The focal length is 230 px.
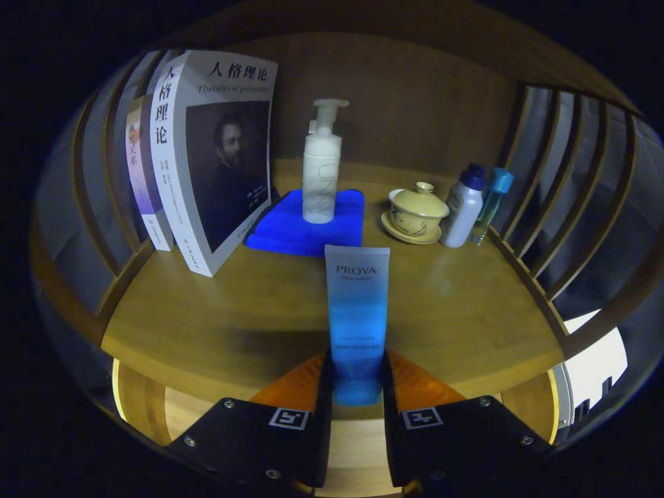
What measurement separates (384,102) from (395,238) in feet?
0.77

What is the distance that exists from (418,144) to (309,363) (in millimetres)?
353

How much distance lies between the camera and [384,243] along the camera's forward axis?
0.28 metres

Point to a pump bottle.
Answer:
(321, 166)

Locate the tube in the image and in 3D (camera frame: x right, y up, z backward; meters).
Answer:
(357,304), at (0.013, -0.033, -0.114)

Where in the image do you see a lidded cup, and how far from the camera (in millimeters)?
(417,211), 247 millimeters

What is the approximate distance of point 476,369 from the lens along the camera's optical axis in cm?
14.2

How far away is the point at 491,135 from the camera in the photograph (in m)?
0.26

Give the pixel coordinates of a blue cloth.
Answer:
[294,235]

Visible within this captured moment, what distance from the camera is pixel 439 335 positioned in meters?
0.18

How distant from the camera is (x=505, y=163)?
27.5cm

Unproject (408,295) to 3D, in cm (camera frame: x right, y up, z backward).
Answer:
(7.7, -5.4, -21.5)

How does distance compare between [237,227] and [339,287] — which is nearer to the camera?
[339,287]

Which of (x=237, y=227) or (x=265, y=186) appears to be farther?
(x=265, y=186)

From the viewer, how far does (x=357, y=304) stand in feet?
0.37

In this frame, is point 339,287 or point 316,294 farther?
point 316,294

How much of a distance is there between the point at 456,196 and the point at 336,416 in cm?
29.9

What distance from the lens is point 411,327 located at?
18.4 centimetres

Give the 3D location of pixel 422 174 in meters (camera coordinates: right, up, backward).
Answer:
(0.147, 0.143, -0.335)

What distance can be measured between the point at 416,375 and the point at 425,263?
7.29 inches

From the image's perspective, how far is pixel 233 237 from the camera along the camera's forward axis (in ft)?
0.81

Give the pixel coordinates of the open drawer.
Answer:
(350,443)
